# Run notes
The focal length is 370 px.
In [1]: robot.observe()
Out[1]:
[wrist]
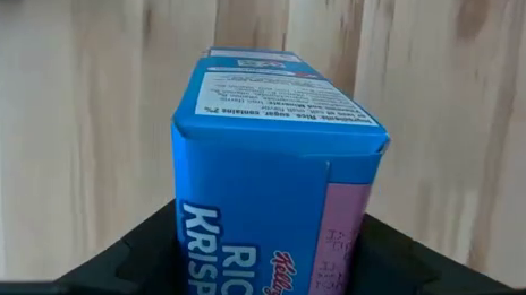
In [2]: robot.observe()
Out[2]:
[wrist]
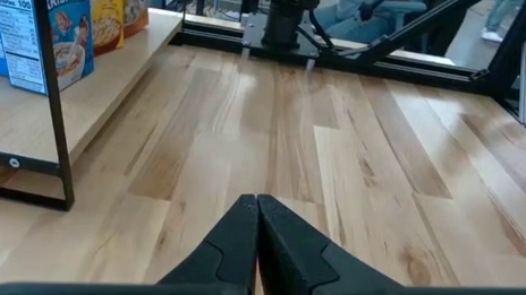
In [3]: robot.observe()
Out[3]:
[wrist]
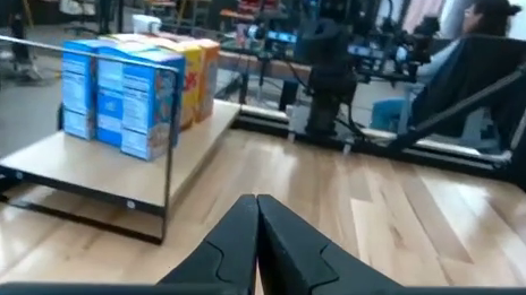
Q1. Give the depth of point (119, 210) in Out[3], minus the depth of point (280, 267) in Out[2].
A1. 12.7 inches

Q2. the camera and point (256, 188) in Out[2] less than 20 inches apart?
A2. yes

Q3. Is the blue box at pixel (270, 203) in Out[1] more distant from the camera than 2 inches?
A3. yes

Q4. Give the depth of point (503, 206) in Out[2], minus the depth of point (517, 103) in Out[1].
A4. 6.1 inches

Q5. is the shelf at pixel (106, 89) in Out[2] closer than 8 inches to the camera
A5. no

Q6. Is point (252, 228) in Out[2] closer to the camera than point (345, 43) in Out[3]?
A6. yes

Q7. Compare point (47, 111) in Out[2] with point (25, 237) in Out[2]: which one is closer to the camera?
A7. point (25, 237) in Out[2]

